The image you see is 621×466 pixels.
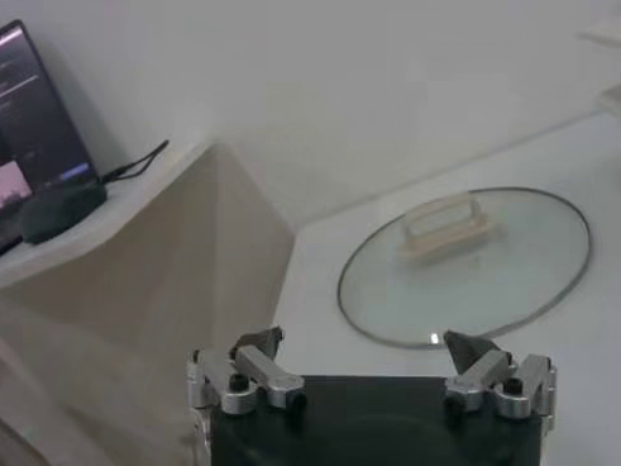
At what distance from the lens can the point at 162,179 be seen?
0.527 metres

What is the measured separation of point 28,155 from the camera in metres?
0.669

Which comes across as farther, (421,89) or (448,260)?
(421,89)

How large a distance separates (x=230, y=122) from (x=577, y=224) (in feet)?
1.649

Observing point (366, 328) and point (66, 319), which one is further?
point (66, 319)

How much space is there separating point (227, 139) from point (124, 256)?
1.034 ft

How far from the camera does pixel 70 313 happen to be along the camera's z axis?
889 mm

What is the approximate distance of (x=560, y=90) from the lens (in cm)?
58.2

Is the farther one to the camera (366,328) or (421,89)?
(421,89)

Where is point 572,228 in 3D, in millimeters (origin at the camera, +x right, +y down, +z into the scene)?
(267, -5, 400)

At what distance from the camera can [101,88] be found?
662 mm

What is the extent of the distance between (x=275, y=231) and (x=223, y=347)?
312 mm

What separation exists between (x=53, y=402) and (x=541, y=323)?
1.102m

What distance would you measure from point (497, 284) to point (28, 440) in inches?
36.17

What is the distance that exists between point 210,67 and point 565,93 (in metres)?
0.528

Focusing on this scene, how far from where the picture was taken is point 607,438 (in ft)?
0.769

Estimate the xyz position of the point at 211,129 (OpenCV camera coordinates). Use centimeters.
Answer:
(-15.4, -16.2, 67.3)

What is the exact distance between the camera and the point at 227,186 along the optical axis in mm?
717

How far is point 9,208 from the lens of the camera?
0.700 metres

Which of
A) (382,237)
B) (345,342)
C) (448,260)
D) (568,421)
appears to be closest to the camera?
(568,421)

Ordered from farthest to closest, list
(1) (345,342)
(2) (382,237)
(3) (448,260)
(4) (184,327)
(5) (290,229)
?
(4) (184,327)
(5) (290,229)
(2) (382,237)
(3) (448,260)
(1) (345,342)

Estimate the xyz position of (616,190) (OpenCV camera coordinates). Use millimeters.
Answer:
(332, -46, 421)

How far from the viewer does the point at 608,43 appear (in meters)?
0.265
